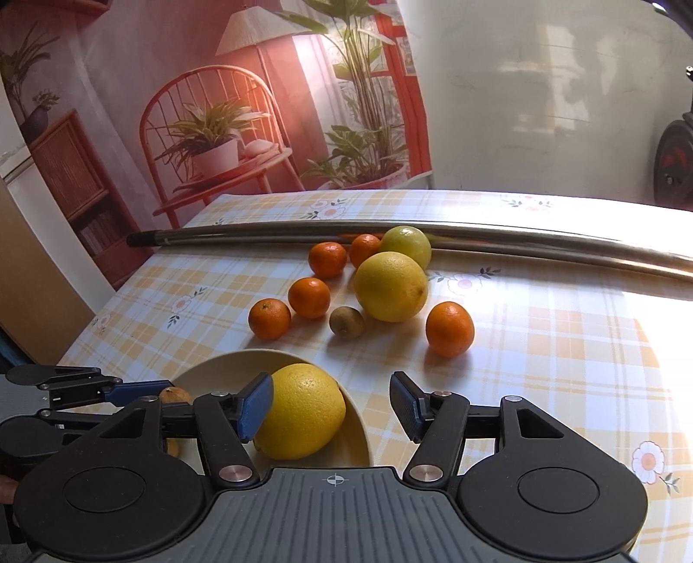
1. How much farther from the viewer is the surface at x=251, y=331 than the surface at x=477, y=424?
Around 212 millimetres.
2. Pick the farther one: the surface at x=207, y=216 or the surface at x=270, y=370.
The surface at x=207, y=216.
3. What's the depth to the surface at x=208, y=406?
Around 90 millimetres.
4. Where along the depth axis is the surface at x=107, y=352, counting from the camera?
Around 343 millimetres.
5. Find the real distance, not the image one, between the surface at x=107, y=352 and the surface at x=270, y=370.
Around 271 millimetres.
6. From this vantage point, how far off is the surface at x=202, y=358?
Around 292 millimetres.
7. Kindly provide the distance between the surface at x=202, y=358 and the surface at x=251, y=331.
Around 56 millimetres.
